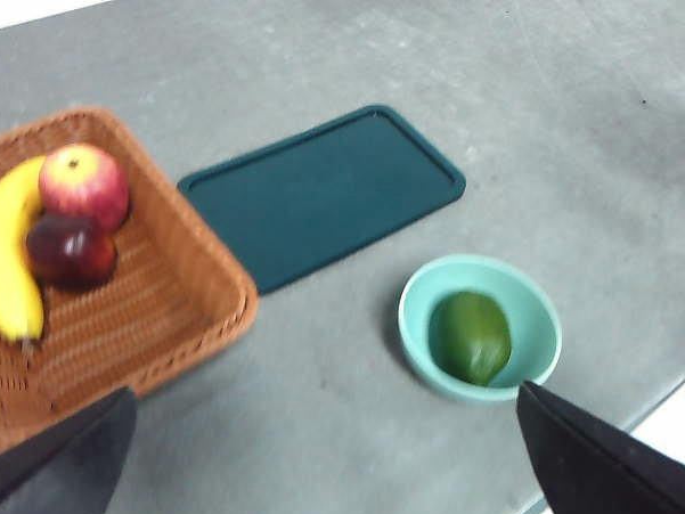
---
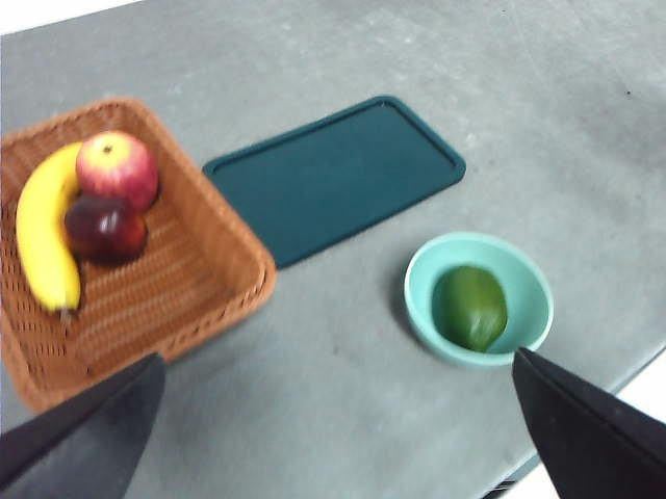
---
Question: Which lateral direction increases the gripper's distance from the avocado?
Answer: Left.

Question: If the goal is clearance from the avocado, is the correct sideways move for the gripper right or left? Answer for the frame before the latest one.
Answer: Left.

